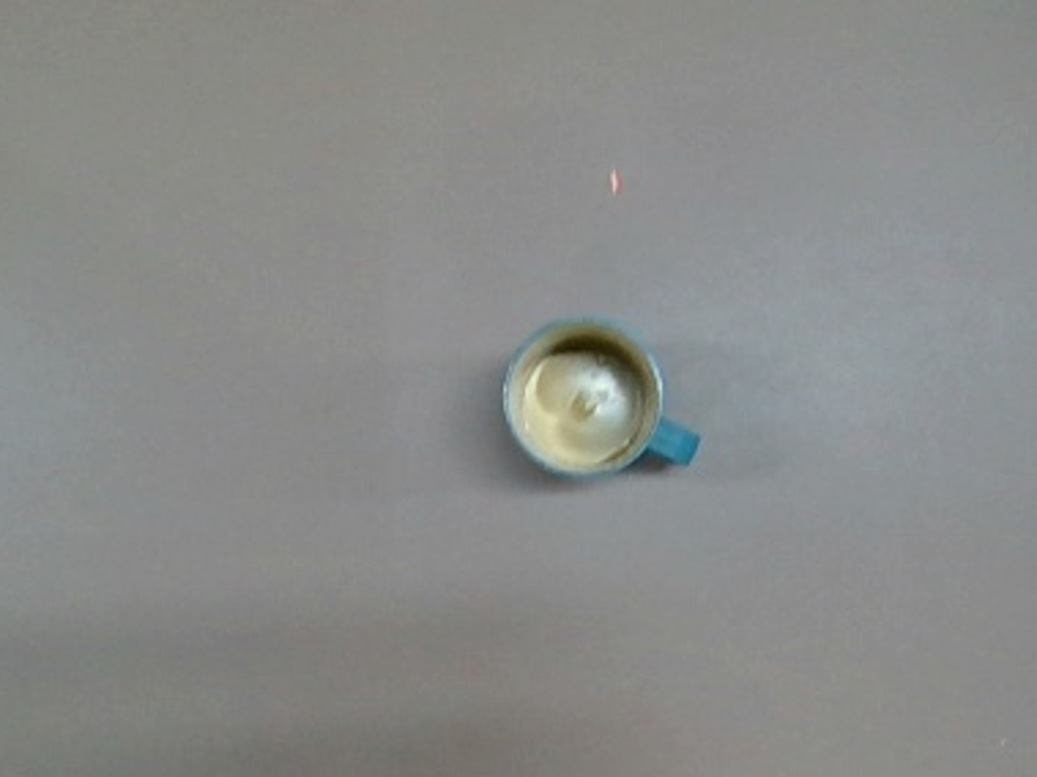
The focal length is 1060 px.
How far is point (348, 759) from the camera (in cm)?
64.6
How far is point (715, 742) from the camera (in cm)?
64.4
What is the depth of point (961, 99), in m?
0.62
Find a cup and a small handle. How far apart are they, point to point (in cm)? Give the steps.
Cup: pixel (584, 389), depth ≈ 63.0 cm
Small handle: pixel (674, 444), depth ≈ 61.3 cm
Difference in the image plane ≈ 6.2 cm
Depth difference = 63.0 - 61.3 = 1.7 cm
Distance = √(difference in the image plane² + depth difference²) = √(6.2² + 1.7²) = 6.4 cm
